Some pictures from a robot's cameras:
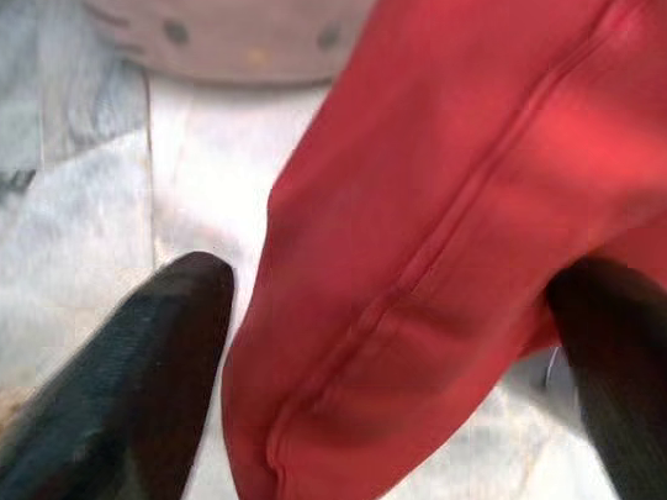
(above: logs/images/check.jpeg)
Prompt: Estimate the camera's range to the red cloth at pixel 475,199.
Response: 6.5 centimetres

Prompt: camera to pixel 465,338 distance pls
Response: 7.7 centimetres

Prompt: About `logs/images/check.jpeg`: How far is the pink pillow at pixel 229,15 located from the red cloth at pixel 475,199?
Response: 58.6 centimetres

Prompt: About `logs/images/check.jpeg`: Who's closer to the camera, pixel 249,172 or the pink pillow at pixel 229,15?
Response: the pink pillow at pixel 229,15

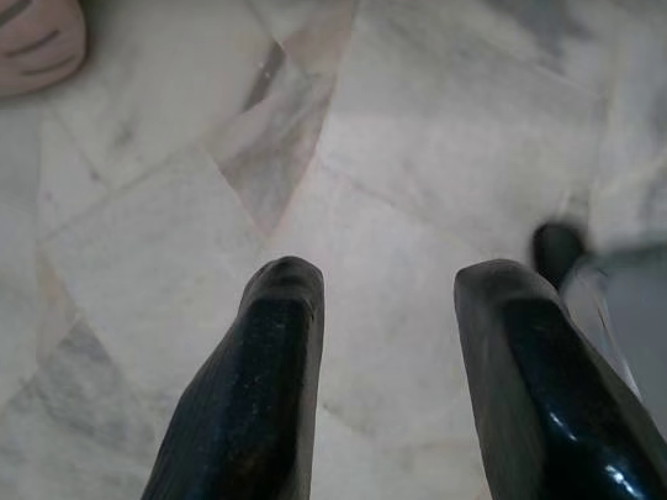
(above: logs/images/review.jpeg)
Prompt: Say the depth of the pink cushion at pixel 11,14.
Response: 57.0 centimetres

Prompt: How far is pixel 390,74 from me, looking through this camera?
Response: 62.6 centimetres

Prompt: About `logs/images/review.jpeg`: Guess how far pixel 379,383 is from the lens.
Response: 64.0 centimetres

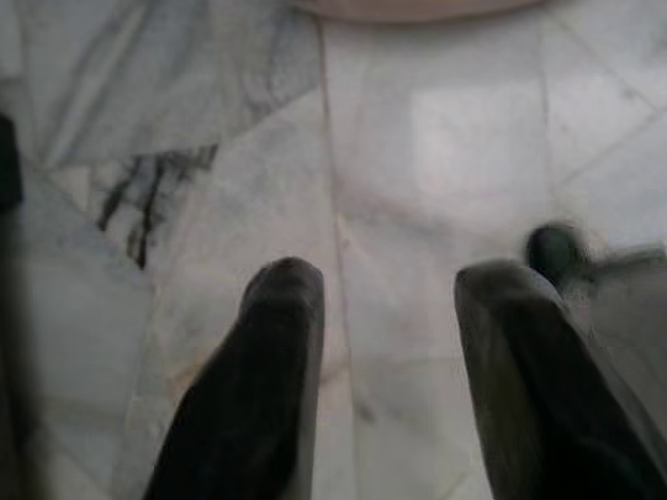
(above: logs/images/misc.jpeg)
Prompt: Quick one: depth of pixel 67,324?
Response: 74.0 centimetres

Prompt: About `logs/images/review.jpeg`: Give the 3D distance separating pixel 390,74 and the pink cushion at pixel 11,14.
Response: 43.7 centimetres

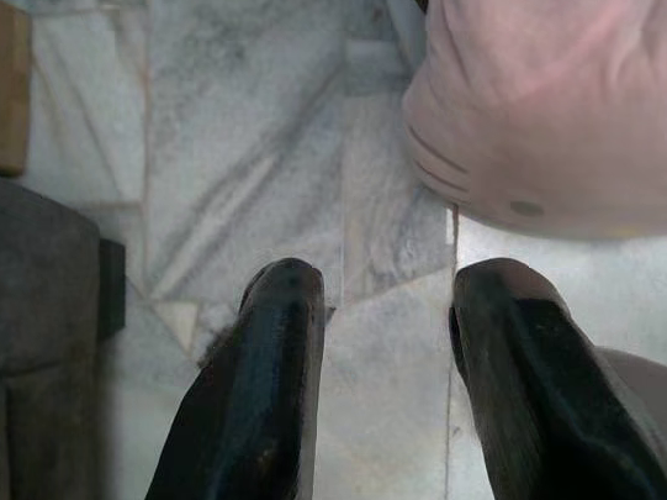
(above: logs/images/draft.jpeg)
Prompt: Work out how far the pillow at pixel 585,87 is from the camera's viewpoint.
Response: 30.1 centimetres

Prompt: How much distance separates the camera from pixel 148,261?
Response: 70.1 centimetres

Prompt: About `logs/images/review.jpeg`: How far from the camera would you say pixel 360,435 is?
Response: 64.7 centimetres

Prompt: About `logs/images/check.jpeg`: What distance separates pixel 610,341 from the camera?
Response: 7.3 centimetres

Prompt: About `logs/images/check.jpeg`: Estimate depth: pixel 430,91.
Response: 7.1 centimetres

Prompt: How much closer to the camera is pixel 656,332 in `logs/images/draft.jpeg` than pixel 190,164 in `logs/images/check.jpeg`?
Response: 14.0 centimetres

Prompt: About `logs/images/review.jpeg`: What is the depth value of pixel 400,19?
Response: 62.1 centimetres

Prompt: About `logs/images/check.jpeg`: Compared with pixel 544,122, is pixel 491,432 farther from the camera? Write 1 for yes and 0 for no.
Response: 1

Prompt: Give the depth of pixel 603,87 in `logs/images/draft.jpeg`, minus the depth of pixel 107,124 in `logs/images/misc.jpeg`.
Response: -38.7 centimetres

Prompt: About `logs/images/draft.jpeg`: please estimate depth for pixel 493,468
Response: 8.0 centimetres

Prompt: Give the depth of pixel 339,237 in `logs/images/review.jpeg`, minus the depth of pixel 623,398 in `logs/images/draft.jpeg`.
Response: 58.6 centimetres

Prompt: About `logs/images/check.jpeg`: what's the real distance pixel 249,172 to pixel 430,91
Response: 65.3 centimetres

